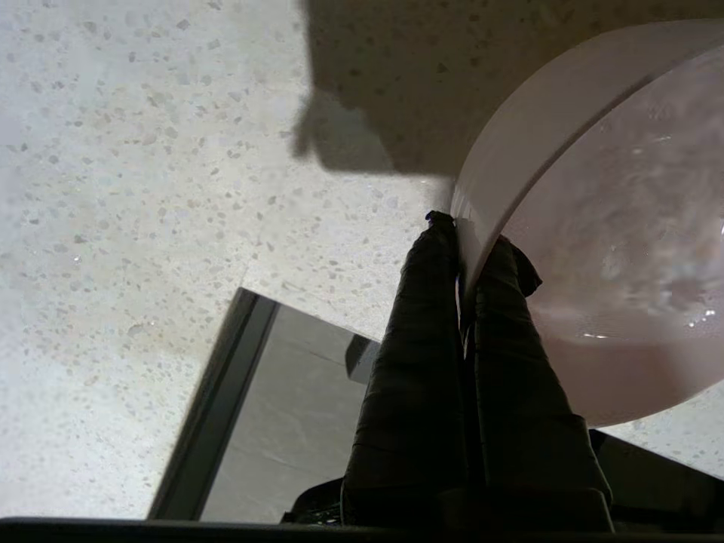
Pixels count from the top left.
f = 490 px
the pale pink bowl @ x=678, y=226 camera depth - 15.5 cm.
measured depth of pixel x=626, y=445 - 25.5 cm.
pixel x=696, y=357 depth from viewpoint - 16.6 cm.
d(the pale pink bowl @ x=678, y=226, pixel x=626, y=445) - 15.3 cm.
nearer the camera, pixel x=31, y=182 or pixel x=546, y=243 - Pixel x=546, y=243.
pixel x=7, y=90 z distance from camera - 17.3 cm.
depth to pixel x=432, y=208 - 18.0 cm.
